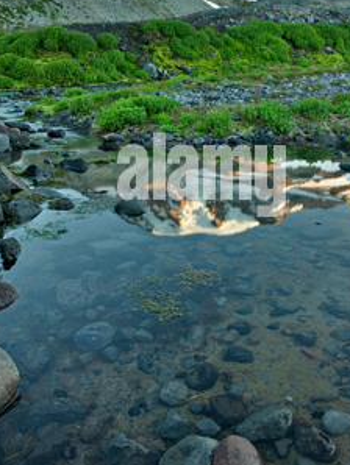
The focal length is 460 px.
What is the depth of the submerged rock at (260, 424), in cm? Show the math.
Edge pixels: (236, 427), (292, 422)
Physical size ≈ 34.3 cm
Size in the image = √((292 - 236)² + (427 - 422)²) = 56 px
Distance = focal length · physical size / size in the image = 460 · 34.3 / 56 = 281.7 cm
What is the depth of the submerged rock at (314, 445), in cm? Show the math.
Edge pixels: (291, 432), (337, 455)
Physical size ≈ 30.0 cm
Size in the image = √((337 - 291)² + (455 - 432)²) = 51 px
Distance = focal length · physical size / size in the image = 460 · 30.0 / 51 = 270.6 cm
